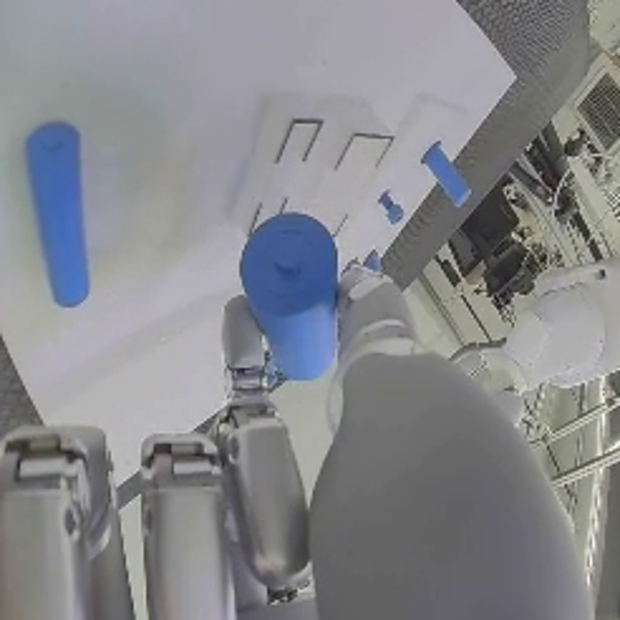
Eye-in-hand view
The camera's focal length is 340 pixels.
What's the depth to the blue peg at (56, 210)? Measure in inches. Use a full sentence. The blue peg at (56, 210) sits 3.1 in from the camera.
What's the distance to point (240, 39) from the camera position? Measure in inches. Use a full sentence. Seen from the camera, point (240, 39) lies at a depth of 4.0 in.
